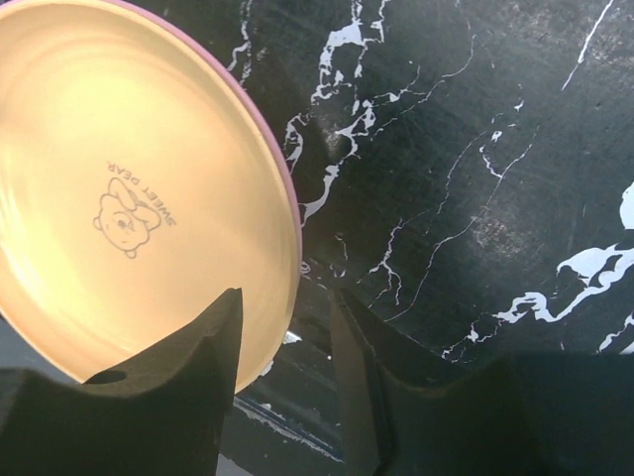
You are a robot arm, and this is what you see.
[INFO] distance from camera to the point at (519, 58): 17 centimeters
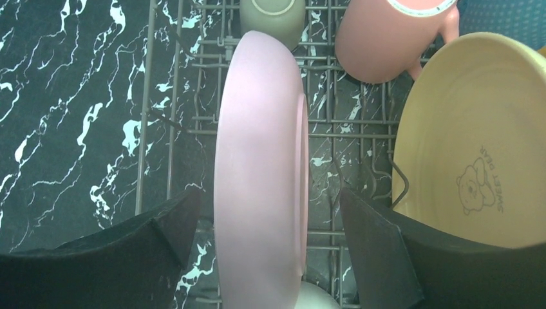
[INFO] distance from camera to the point at (108, 70): 31 centimeters
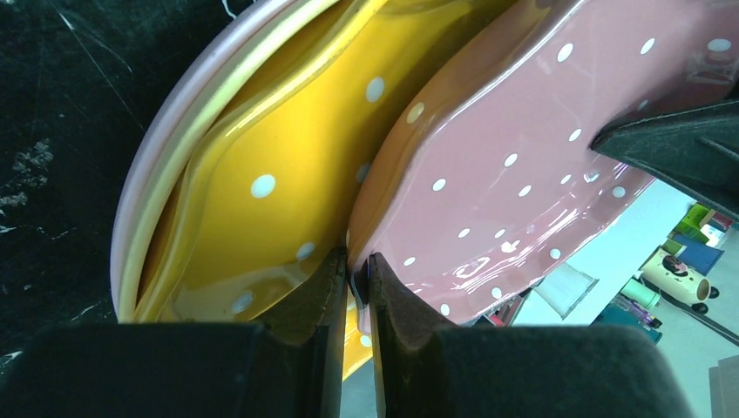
[INFO] distance from camera to the point at (77, 265): 12 centimeters
